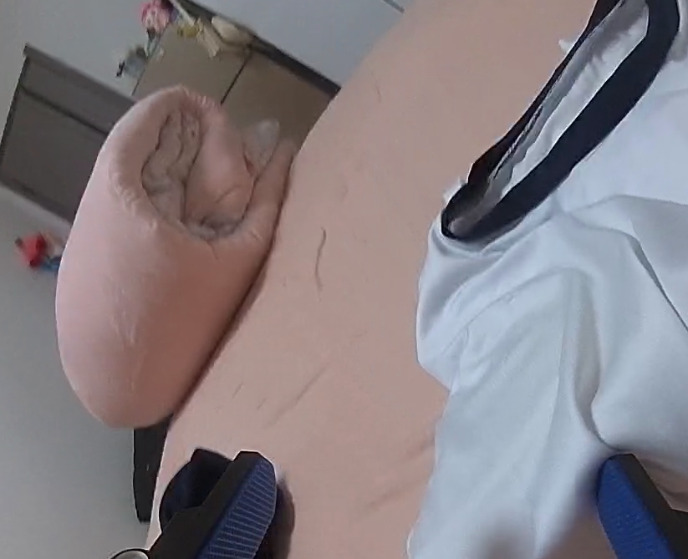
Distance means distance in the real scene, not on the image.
the spot at (376,333) ↔ the spot at (567,470) distance	26.2 cm
which farther the spot at (84,144) or the spot at (250,484)	the spot at (84,144)
less depth (the spot at (376,333) vs the spot at (665,221))	the spot at (665,221)
camera-to-spot at (430,287) distance	25.2 cm
farther from lens, the spot at (567,470) or the spot at (180,177)	the spot at (180,177)
the spot at (84,144) to the spot at (180,177) straight line	181.1 cm
the spot at (250,484) to the spot at (430,287) straight line	16.6 cm
